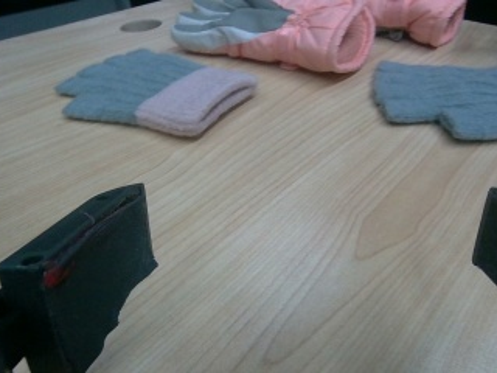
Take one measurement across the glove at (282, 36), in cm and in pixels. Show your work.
True span ≈ 19.0 cm
Edges: (173, 36), (373, 36)
Apparent span = 373 − 173 = 200 px
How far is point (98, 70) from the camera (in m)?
0.292
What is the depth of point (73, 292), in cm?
6.2
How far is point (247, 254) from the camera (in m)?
0.154
